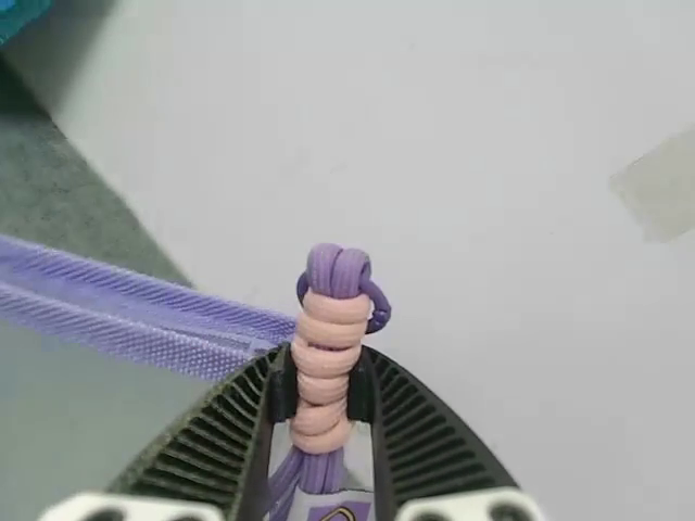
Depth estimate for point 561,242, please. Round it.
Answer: 36 cm
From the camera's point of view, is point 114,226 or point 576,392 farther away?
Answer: Point 114,226
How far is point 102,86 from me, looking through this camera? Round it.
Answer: 46 cm
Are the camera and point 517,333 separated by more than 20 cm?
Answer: Yes
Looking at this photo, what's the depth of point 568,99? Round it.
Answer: 33 cm
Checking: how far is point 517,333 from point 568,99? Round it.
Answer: 18 cm
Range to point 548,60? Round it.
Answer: 33 cm
